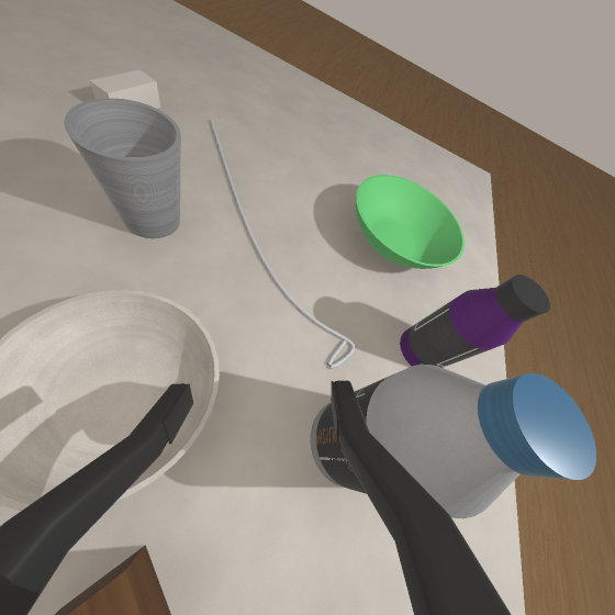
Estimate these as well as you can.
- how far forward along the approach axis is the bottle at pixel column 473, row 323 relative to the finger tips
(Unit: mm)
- 82 millimeters more.
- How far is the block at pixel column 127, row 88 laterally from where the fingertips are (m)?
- Maybe 0.174 meters to the left.
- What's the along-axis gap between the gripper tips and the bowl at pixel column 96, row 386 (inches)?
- That'd be 2.2 inches.
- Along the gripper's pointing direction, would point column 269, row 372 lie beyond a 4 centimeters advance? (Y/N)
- Y
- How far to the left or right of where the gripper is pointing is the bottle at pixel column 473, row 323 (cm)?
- 14.3 centimeters to the right.
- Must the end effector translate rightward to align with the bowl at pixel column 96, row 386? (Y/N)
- N
